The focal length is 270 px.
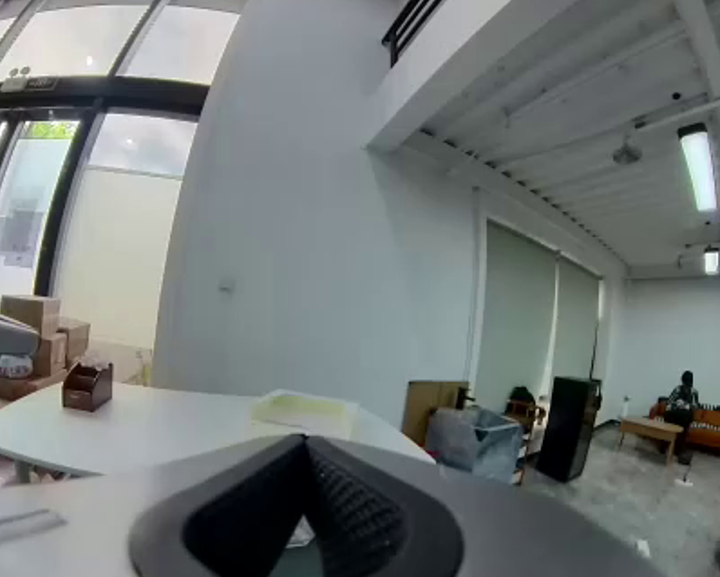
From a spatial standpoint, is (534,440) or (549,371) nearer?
(534,440)

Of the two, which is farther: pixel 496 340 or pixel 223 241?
pixel 496 340

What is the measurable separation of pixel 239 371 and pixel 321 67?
231.4 cm

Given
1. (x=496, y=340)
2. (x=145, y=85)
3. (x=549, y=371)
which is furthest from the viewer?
(x=549, y=371)

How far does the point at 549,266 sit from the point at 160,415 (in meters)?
4.099

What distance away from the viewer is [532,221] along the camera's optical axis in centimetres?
288.2

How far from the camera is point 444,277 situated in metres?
2.187

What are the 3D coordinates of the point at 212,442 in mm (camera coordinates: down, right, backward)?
(402, -370, -575)

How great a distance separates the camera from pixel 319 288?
171.0 centimetres

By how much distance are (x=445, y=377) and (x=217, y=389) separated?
5.623ft

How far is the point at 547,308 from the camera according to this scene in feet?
10.655

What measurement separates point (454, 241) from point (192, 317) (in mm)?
2042

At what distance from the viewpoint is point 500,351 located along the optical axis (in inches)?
108.74

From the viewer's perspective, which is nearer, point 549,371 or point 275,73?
point 275,73

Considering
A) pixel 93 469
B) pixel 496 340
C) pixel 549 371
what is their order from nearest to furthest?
pixel 93 469 < pixel 496 340 < pixel 549 371

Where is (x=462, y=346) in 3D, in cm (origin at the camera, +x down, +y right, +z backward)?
(47.4, 86.4, -224.8)

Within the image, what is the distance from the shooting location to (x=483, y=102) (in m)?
1.629

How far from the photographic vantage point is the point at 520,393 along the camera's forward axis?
9.297ft

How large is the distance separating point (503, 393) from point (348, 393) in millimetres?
2015

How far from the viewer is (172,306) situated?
1.301 metres

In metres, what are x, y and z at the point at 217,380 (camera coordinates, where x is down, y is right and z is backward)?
(0.542, -0.816, -1.393)

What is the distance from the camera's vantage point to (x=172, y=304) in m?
1.302

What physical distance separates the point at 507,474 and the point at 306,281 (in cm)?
200.2
